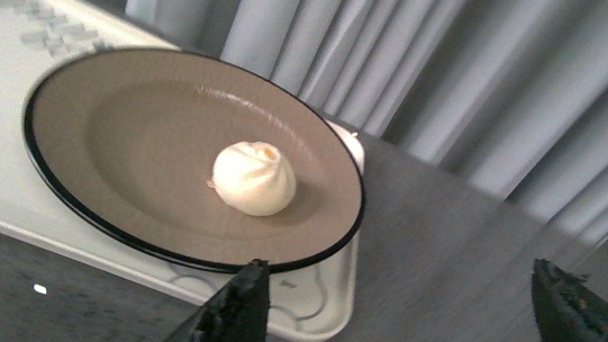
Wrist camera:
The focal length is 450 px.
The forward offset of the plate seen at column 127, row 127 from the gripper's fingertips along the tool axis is 9 in.
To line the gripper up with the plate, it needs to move 7 in left.
